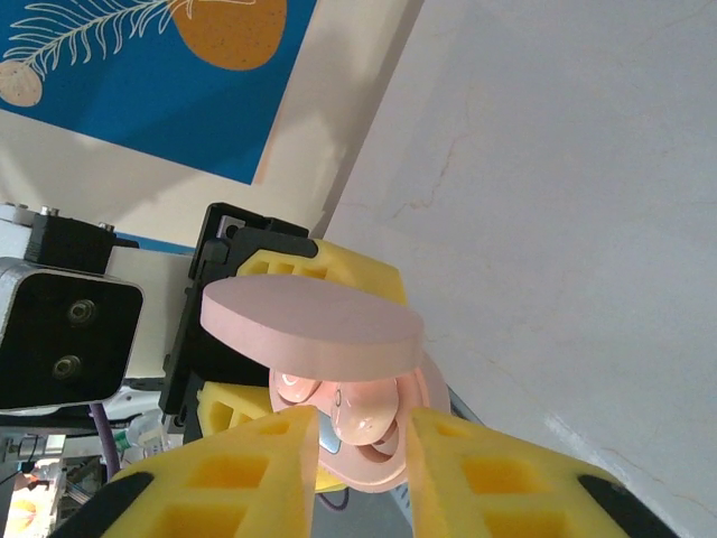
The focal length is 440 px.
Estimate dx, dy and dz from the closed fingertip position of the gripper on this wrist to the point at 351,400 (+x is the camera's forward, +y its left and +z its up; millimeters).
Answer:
(6, 3, 4)

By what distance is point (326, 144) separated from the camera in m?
0.725

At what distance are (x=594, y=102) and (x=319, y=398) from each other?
1.309 ft

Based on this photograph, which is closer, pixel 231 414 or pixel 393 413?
pixel 393 413

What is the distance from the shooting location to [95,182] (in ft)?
1.959

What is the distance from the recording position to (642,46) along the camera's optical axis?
14.40 inches

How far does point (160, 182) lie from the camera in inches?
24.97

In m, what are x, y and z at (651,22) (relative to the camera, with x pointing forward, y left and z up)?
(0.363, -0.246, 0.205)

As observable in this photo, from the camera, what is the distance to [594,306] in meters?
0.358

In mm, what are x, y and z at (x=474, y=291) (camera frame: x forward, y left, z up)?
(462, -124, -24)

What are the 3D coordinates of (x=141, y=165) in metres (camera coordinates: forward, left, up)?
(0.613, 0.301, 0.145)

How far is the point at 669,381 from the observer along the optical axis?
307 millimetres

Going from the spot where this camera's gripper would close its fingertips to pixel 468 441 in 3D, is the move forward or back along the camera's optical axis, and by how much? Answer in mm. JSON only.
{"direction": "back", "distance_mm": 20}

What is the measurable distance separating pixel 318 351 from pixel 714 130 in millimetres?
370

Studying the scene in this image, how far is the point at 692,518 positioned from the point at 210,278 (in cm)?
33.7

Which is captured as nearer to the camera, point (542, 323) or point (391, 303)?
point (391, 303)

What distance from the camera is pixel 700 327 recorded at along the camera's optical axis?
29.8 centimetres

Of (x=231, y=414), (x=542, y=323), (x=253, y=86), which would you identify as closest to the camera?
(x=231, y=414)

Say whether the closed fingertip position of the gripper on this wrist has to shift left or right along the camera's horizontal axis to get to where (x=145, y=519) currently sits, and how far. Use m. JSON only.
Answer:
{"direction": "left", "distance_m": 0.027}

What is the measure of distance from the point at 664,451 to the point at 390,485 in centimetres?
29.5

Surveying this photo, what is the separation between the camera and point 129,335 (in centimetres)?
14.7

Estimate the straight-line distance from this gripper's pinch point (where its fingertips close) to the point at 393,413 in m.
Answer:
0.009

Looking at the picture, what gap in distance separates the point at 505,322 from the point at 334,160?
0.437 m

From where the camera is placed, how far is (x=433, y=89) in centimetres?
57.7

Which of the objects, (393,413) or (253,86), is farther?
(253,86)

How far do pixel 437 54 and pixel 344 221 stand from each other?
0.888ft

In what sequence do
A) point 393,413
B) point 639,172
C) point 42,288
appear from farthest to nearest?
point 639,172, point 42,288, point 393,413
